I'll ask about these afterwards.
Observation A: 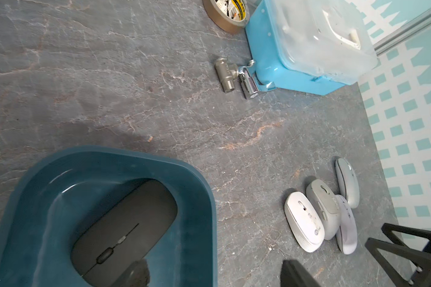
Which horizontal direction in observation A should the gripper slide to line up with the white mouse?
Right.

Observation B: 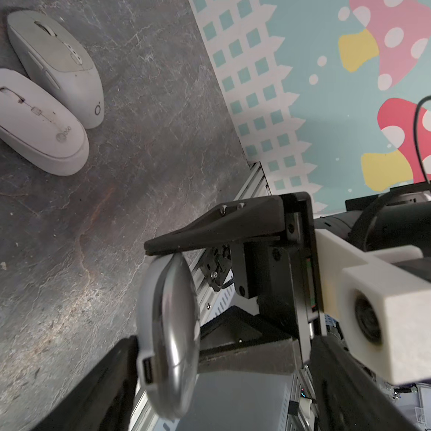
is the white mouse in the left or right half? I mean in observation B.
Left.

